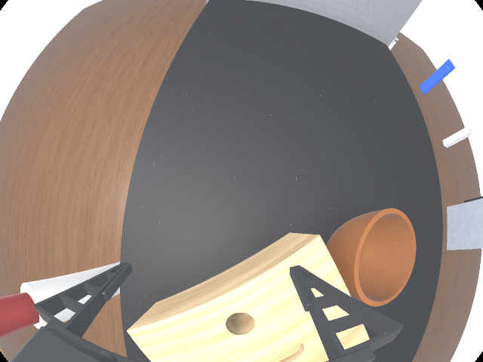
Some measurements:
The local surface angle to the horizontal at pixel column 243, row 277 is 90 degrees.
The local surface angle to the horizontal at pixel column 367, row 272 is 73 degrees.
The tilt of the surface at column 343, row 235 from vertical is 6 degrees.
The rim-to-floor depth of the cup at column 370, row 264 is 7.0 cm.
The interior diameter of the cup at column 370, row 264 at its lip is 7.9 cm.
